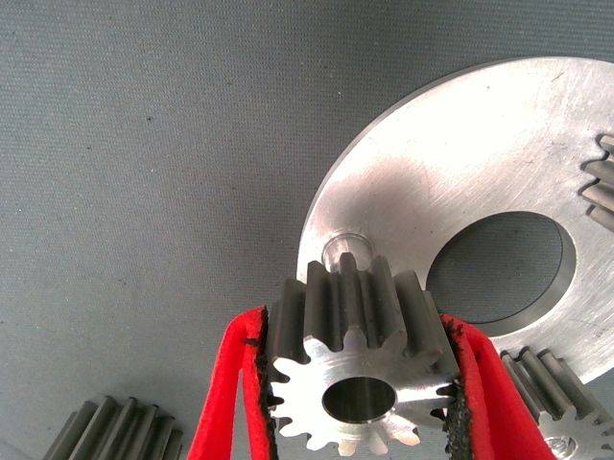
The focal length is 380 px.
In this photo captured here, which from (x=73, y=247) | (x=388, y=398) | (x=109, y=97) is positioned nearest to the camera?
(x=388, y=398)

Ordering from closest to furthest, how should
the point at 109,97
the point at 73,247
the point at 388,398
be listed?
the point at 388,398 < the point at 109,97 < the point at 73,247

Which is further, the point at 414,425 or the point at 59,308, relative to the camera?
the point at 59,308

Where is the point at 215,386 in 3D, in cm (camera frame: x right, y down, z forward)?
(-1.9, 2.9, 7.0)

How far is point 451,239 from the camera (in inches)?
4.92

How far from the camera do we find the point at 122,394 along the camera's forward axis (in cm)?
15.4

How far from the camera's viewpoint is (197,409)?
16.1cm

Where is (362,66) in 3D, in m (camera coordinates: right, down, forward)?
(0.013, -0.046, 0.102)

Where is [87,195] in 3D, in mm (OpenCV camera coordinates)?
(-70, -12, 115)

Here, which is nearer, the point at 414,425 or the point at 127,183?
the point at 414,425

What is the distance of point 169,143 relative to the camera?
0.356ft

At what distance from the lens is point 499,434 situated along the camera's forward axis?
67 mm

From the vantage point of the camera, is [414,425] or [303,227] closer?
[414,425]

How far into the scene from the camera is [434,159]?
10.9 cm

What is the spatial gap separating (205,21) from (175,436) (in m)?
0.164

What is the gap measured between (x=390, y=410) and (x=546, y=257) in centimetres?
8.7

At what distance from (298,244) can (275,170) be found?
0.026 meters

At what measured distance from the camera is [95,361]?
14.5 cm

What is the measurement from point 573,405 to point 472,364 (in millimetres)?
74

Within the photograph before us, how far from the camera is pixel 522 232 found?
0.125 meters

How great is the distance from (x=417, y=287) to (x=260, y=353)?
38mm

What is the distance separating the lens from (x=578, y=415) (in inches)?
4.82

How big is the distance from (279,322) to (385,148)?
5.8cm
